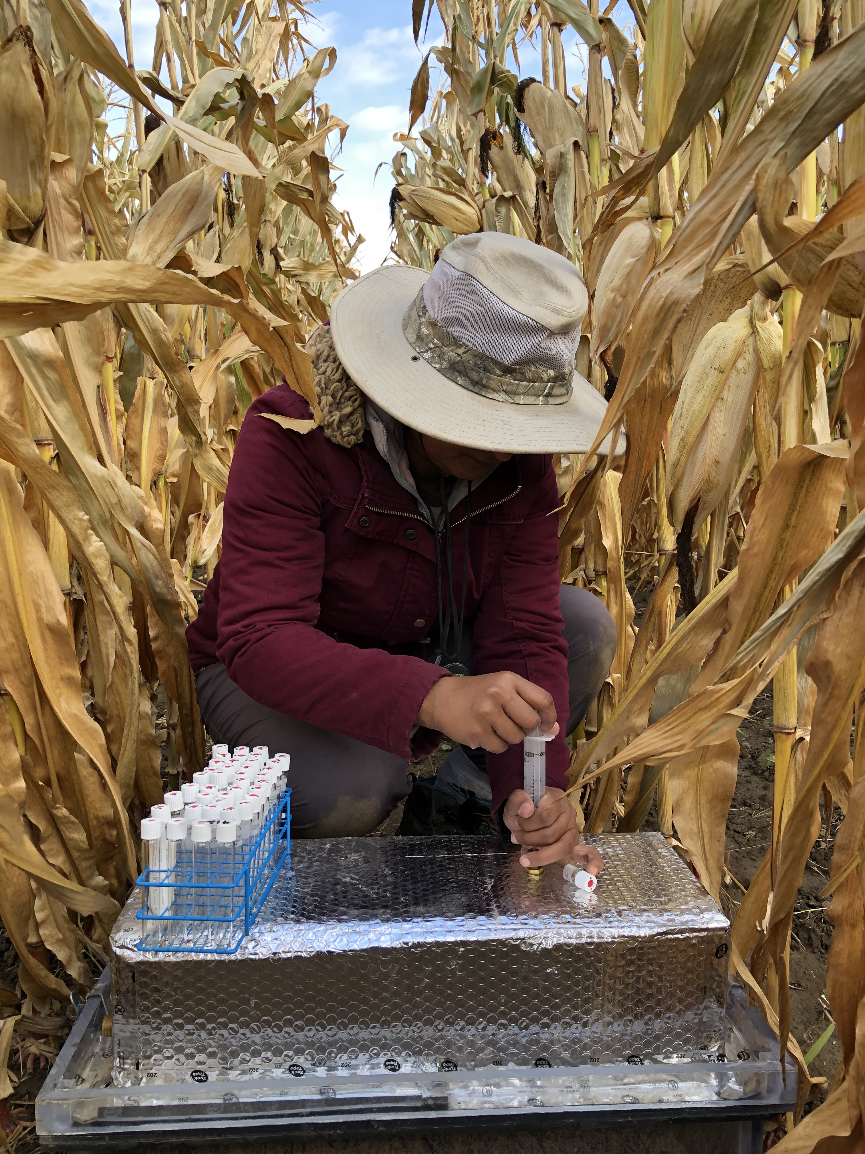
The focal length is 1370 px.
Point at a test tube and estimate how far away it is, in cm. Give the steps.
Position in the image: (226, 878)
Endpoints: (226, 945), (227, 822)
Span in pixels = sqrt((227 - 226)**2 + (945 - 822)**2) = 123 px
Real span ~ 12.7 cm
Depth = focal length * real span / span in pixels = 1370 * 12.7 / 123 = 141.5 cm
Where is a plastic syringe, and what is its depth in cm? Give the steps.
Position in the image: (535, 774)
Endpoints: (534, 877), (536, 727)
Span in pixels = sqrt((536 - 534)**2 + (877 - 727)**2) = 150 px
Real span ~ 17.1 cm
Depth = focal length * real span / span in pixels = 1370 * 17.1 / 150 = 156.2 cm
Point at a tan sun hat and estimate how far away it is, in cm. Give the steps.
Position in the image: (475, 347)
Endpoints: (335, 301), (623, 438)
Span in pixels = sqrt((623 - 335)**2 + (438 - 301)**2) = 319 px
Real span ~ 35.4 cm
Depth = focal length * real span / span in pixels = 1370 * 35.4 / 319 = 152.0 cm
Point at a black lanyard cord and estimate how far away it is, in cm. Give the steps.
Position in the image: (448, 597)
Endpoints: (443, 477), (448, 664)
Span in pixels = sqrt((448 - 443)**2 + (664 - 477)**2) = 187 px
Real span ~ 24.8 cm
Depth = focal length * real span / span in pixels = 1370 * 24.8 / 187 = 181.7 cm
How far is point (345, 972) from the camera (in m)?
1.374
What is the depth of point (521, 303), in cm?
148.4
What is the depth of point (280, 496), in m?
1.651
